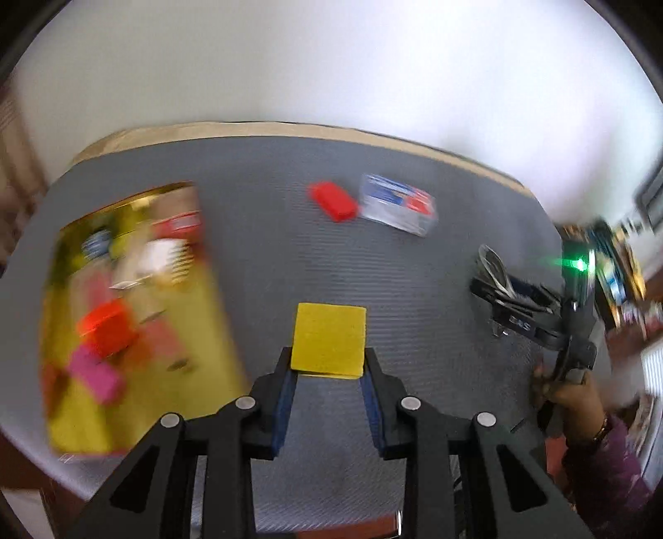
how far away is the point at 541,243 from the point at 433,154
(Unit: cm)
31.0 cm
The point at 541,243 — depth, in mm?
400 mm
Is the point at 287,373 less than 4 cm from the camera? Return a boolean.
false
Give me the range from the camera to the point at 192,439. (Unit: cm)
6.2 cm
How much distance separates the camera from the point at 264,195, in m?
0.298 m
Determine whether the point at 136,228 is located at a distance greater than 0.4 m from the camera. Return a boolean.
false
